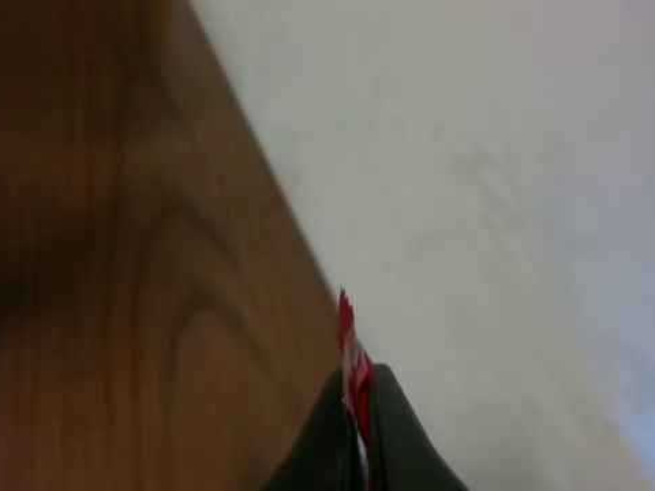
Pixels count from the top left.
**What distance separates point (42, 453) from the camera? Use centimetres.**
approx. 19.8 centimetres

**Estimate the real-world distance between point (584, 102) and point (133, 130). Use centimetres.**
approx. 34.4 centimetres

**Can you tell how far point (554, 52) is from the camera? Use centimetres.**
approx. 19.9 centimetres

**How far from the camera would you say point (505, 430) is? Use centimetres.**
approx. 21.4 centimetres

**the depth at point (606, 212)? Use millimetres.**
approx. 178 millimetres

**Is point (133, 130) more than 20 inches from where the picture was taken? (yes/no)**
no

